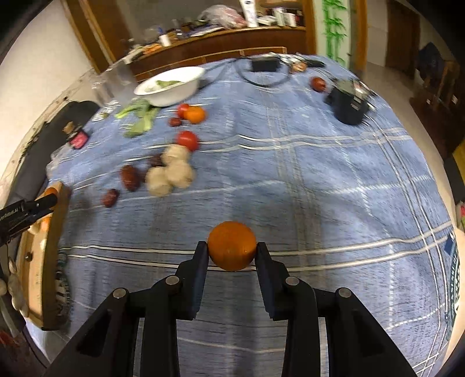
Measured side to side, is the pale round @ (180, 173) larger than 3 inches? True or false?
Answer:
False
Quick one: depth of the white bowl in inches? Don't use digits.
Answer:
Eleven inches
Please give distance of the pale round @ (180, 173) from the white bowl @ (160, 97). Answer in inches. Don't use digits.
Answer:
Eight inches
